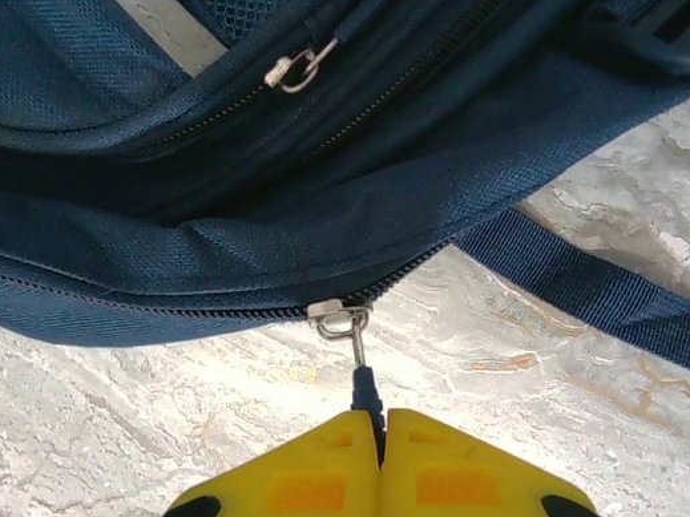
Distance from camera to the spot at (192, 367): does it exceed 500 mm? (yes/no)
No
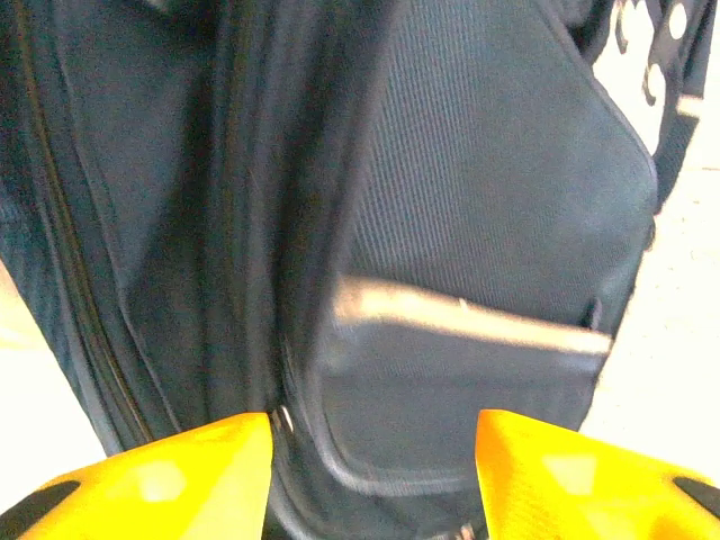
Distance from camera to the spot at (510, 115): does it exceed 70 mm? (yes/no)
Yes
